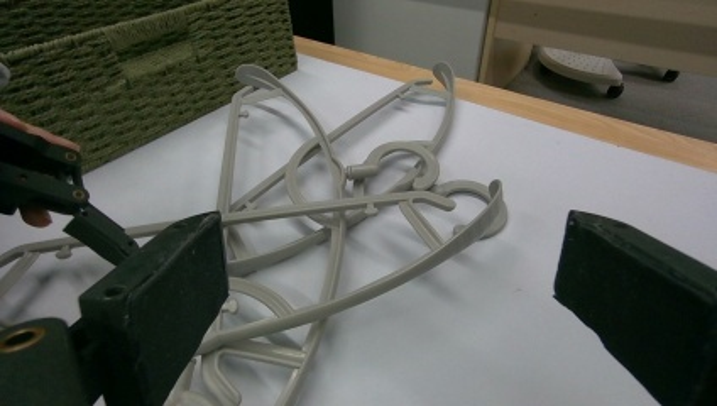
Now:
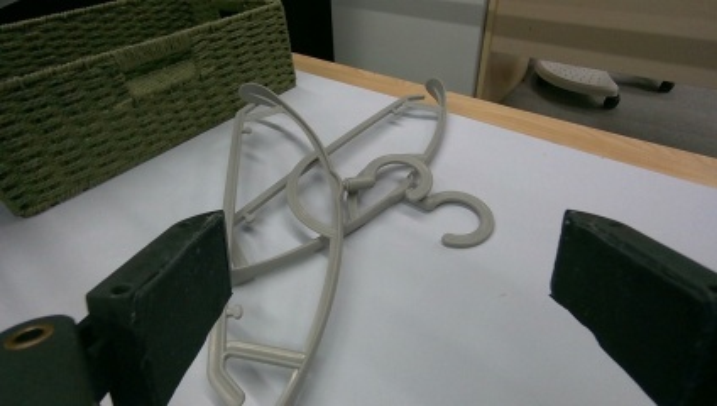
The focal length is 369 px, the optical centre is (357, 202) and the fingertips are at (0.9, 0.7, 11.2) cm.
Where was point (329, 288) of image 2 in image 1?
[330, 283]
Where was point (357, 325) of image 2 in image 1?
[361, 322]
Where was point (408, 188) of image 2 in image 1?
[416, 177]
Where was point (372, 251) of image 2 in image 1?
[377, 243]
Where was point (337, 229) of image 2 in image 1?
[339, 220]
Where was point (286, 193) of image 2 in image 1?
[286, 182]
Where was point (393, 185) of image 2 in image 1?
[399, 173]
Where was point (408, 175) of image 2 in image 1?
[416, 163]
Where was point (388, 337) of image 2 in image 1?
[394, 335]
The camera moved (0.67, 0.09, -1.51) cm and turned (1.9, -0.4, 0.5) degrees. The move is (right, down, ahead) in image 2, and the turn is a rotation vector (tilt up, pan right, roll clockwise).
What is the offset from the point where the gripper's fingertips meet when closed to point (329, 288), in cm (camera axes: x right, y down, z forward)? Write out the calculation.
In image 1: (330, 283)
Lens distortion: small
With the camera's turn undone = (330, 283) rotated by (-1.9, 0.4, -0.5) degrees = (333, 296)
Disparity in y = 296 - 288 = 8 px, too small to triangulate
Depth by eye ≈ 26.8 cm
Right of the camera = (x - centre x) * depth / focal length = (329 - 357) * 26.8 / 369 = -2.0 cm
Down from the camera = (y - centre y) * depth / focal length = (288 - 202) * 26.8 / 369 = 6.2 cm
Offset = (right, down, depth) - fingertips = (-2.0, 6.2, 26.8) - (0.9, 0.7, 11.2) = (-2.9, 5.5, 15.6) cm
Would closing now pinch that exact spot? no
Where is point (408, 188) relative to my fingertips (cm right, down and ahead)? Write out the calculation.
In image 1: (416, 177)
Lens distortion: small
With the camera's turn undone = (416, 177) rotated by (-1.9, 0.4, -0.5) degrees = (418, 189)
Disparity in x = 418 - 408 = 10 px
Pixels from centre = 418 - 357 = 61 px
Depth = (focal length * move right - pixels from centre * move ahead) / disparity = (369 * 0.67 - 61 * (-1.51)) / 10 = (247.23 - (-92.11)) / 10 = 339.34 / 10 = 33.9 cm
Right of the camera = (x - centre x) * depth / focal length = (408 - 357) * 33.9 / 369 = 4.7 cm
Down from the camera = (y - centre y) * depth / focal length = (188 - 202) * 33.9 / 369 = -1.3 cm
Offset = (right, down, depth) - fingertips = (4.7, -1.3, 33.9) - (0.9, 0.7, 11.2) = (3.8, -2.0, 22.7) cm
Would closing now pinch that exact spot? no
